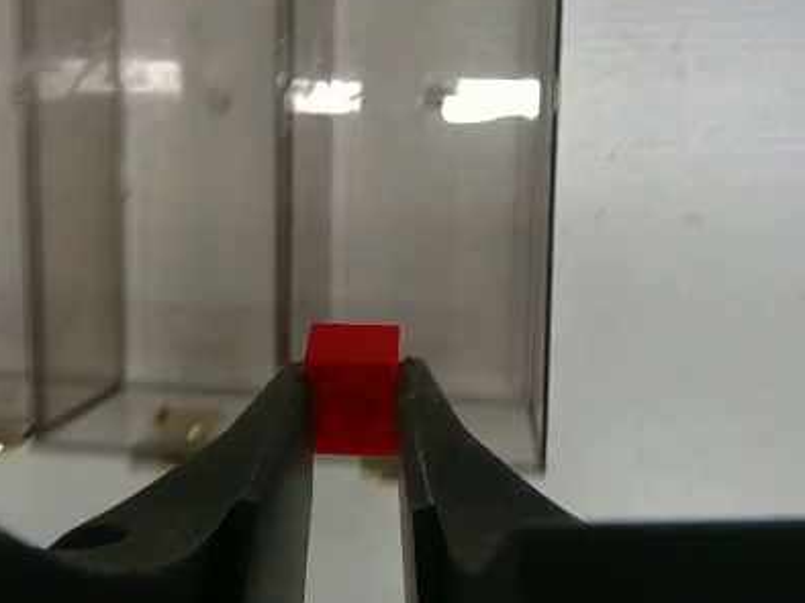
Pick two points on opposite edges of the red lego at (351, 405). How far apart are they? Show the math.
Actual span ≈ 2.4 cm
Opposite edges: (350, 454), (353, 323)
Apparent span = √((353 - 350)² + (454 - 323)²) = 131 px
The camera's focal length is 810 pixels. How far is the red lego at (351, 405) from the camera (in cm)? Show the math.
Depth = focal length · actual span / apparent span = 810 · 2.4 / 131 = 14.8 cm
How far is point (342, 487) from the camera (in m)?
0.307
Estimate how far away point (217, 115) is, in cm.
29.6
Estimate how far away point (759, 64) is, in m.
0.270
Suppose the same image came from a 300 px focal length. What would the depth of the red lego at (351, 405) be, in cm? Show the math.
Depth = focal length · actual span / apparent span = 300 · 2.4 / 131 = 5.5 cm
